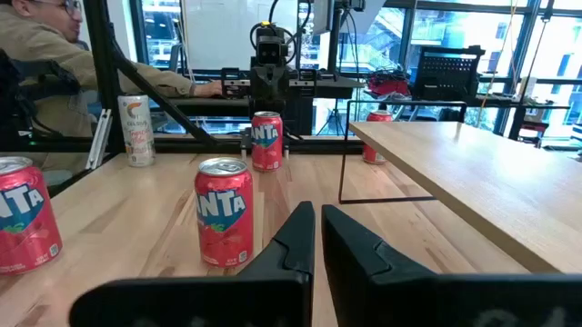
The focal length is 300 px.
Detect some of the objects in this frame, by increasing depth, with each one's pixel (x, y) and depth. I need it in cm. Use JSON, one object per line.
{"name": "wooden board", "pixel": [525, 199], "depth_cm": 22.5}
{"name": "red Fanta can", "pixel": [223, 186], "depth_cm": 31.2}
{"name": "red Fanta can", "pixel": [30, 238], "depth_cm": 32.3}
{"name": "wooden board", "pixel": [120, 221], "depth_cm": 44.2}
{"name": "white soda can", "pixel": [135, 110], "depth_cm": 59.8}
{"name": "red Fanta can", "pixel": [370, 155], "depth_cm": 70.9}
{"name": "black office chair", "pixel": [177, 51], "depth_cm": 300.4}

